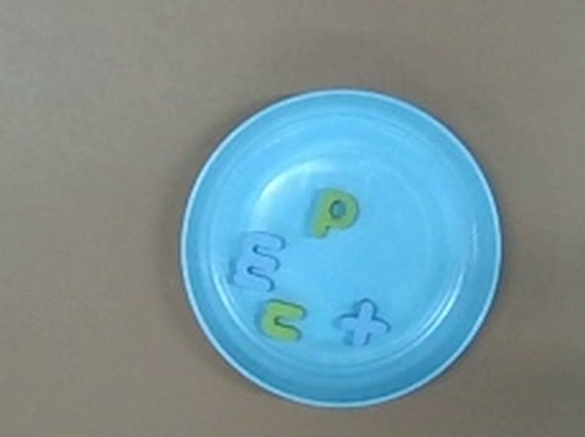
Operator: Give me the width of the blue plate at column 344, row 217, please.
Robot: 19.8 cm
